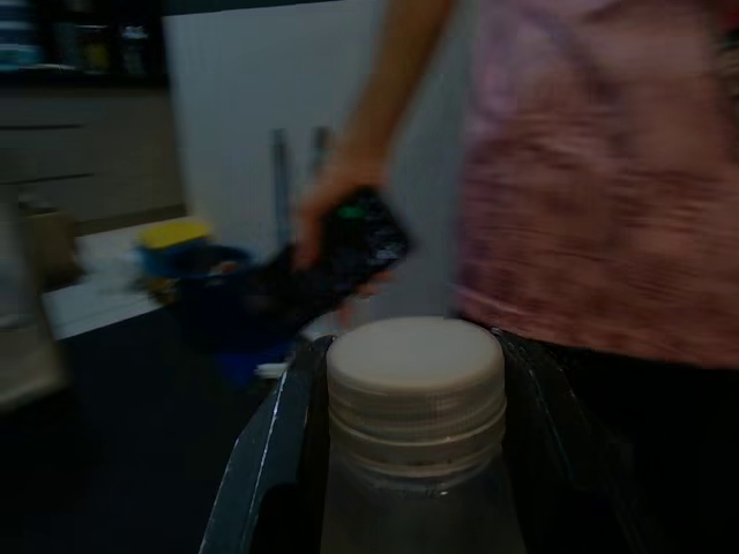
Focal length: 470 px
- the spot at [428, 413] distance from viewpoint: 3.0in.
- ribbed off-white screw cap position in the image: [416, 387]
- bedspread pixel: No bedspread in view.
